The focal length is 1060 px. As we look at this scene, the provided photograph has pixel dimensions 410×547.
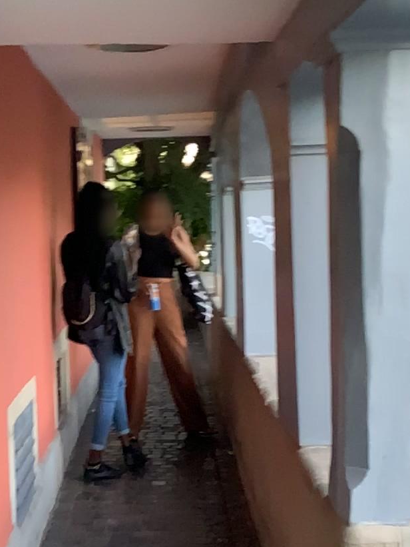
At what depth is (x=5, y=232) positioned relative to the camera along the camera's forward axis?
12.7 ft

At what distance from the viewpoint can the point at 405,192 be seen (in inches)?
98.4

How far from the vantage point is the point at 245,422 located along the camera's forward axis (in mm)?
4056

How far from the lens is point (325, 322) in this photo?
2.54 metres

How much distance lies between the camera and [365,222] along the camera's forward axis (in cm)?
250

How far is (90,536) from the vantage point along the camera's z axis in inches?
192

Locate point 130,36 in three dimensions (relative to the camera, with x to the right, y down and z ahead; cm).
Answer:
(-23, -71, 324)

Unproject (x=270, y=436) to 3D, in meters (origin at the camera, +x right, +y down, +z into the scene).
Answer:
(0.24, 0.60, 3.89)

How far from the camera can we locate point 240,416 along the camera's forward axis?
13.4 feet

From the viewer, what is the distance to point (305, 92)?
3100mm

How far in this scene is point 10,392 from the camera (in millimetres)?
3937
